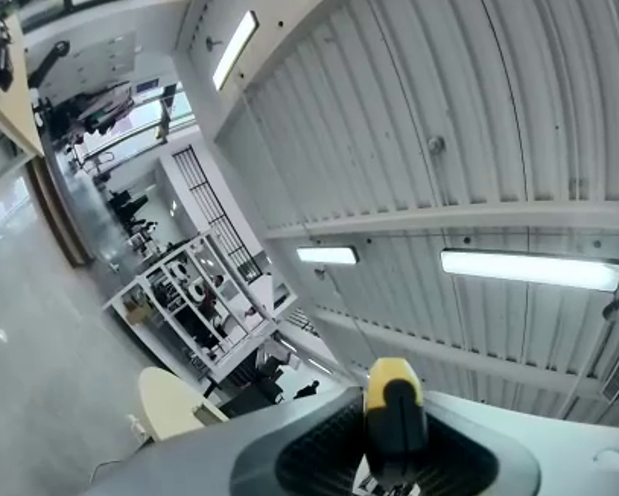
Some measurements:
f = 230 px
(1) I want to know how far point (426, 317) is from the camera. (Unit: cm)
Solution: Around 251.3 cm.
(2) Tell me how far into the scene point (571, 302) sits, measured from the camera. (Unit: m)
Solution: Around 1.014 m.
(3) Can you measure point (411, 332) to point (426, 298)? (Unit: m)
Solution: Around 0.875 m.
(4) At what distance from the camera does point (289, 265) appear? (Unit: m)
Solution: Around 4.749 m.
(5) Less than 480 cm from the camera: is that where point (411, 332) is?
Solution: Yes.
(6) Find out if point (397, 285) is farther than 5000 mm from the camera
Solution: No.
